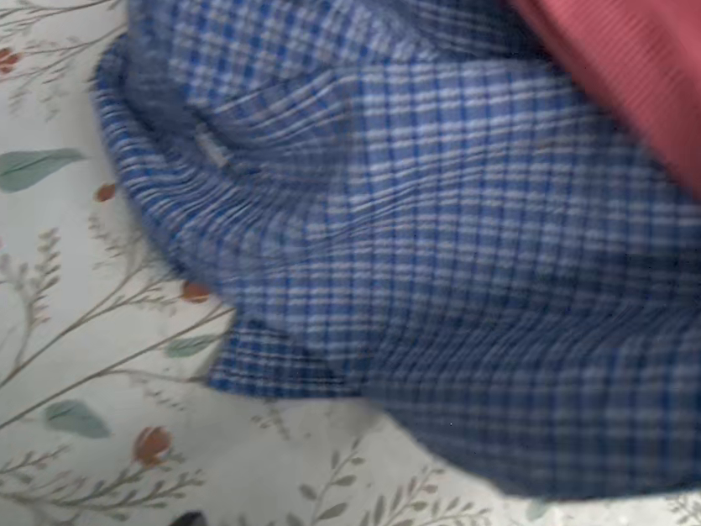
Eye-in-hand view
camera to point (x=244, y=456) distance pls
21.8 centimetres from the camera.

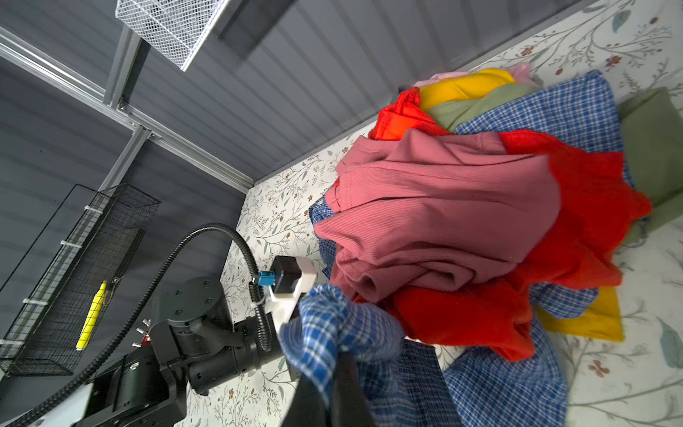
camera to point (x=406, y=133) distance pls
27.7 centimetres from the camera.

